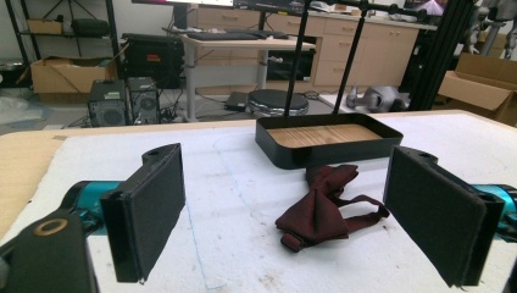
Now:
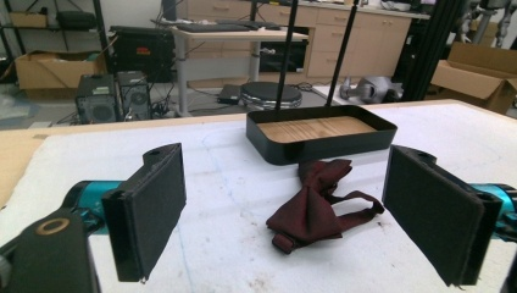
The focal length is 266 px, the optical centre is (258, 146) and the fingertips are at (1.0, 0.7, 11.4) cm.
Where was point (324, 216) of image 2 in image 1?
[331, 218]
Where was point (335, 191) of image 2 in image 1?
[342, 194]
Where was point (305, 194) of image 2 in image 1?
[313, 197]
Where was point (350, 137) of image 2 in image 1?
[356, 144]
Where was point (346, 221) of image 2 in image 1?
[353, 223]
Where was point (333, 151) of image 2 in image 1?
[340, 157]
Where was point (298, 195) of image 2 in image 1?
[305, 198]
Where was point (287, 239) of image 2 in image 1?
[295, 238]
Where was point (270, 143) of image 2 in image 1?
[278, 148]
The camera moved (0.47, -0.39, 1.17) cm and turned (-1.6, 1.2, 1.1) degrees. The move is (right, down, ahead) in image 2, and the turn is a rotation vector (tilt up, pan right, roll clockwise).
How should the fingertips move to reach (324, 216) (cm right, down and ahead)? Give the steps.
Same point in image 1: (331, 218)
Lens distortion: small
With the camera's turn undone = (331, 218) rotated by (1.6, -1.2, -1.1) degrees = (326, 208)
Disparity in y = 208 - 216 = -8 px, too small to triangulate
Estimated depth ≈ 20.7 cm
Right of the camera = (x - centre x) × depth / focal length = (324 - 258) × 20.7 / 266 = 5.1 cm
Down from the camera = (y - centre y) × depth / focal length = (216 - 146) × 20.7 / 266 = 5.4 cm
From the fingertips = (right, down, depth) - fingertips = (5.1, 5.4, 20.7) - (1.0, 0.7, 11.4) = (4.1, 4.7, 9.3) cm
Between the fingers? no
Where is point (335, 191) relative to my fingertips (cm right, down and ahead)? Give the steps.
Same point in image 1: (342, 194)
Lens distortion: small
With the camera's turn undone = (342, 194) rotated by (1.6, -1.2, -1.1) degrees = (336, 185)
Disparity in y = 185 - 191 = -6 px, too small to triangulate
Estimated depth ≈ 27.8 cm
Right of the camera = (x - centre x) × depth / focal length = (335 - 258) × 27.8 / 266 = 8.0 cm
Down from the camera = (y - centre y) × depth / focal length = (191 - 146) × 27.8 / 266 = 4.7 cm
From the fingertips = (right, down, depth) - fingertips = (8.0, 4.7, 27.8) - (1.0, 0.7, 11.4) = (7.0, 4.0, 16.4) cm
Between the fingers? no
